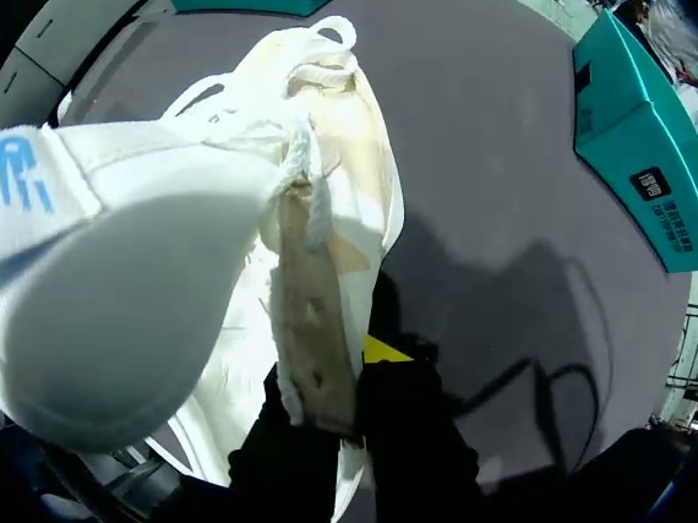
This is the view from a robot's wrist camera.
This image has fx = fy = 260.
What's the camera depth reading for the surface at <483, 421>?
a: 312 millimeters
b: 204 millimeters

b: 204 millimeters

Quick one: depth of the surface at <567, 208>?
a: 402 millimeters
b: 781 millimeters
c: 1515 millimeters
d: 207 millimeters

d: 207 millimeters

What's the range from the camera to the surface at <511, 188>?
a: 521 millimeters
b: 333 millimeters
c: 212 millimeters
d: 817 millimeters

c: 212 millimeters

